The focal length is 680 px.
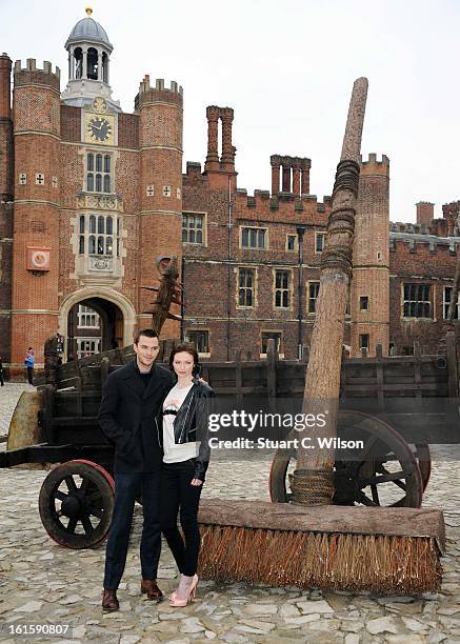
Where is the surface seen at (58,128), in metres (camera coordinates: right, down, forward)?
(-7.42, -8.35, 29.59)

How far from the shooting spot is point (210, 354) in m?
32.5

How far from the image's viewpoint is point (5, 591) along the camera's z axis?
15.4 ft

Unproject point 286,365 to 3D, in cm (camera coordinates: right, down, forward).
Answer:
(56, 43, 673)

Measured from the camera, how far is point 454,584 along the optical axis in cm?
476

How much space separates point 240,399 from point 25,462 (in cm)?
210

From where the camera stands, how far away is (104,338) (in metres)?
33.6

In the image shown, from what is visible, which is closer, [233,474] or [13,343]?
[233,474]

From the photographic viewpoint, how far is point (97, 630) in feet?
13.1

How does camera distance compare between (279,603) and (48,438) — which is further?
(48,438)

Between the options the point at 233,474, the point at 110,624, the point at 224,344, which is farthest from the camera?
the point at 224,344

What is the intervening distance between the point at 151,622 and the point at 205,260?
95.3ft

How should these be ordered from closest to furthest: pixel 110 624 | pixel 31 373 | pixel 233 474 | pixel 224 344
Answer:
pixel 110 624
pixel 233 474
pixel 31 373
pixel 224 344

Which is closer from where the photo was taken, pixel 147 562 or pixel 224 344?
pixel 147 562

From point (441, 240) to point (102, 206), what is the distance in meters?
22.5

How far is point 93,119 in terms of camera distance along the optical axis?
100ft

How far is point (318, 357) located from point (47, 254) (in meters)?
25.4

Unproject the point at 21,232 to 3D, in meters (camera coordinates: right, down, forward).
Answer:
(-8.76, -3.78, 28.77)

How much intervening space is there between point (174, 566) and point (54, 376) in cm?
851

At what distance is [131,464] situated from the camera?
4.36 metres

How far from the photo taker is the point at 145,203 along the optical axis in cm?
3052

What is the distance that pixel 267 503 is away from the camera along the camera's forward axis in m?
4.75

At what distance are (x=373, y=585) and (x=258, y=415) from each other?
104 inches
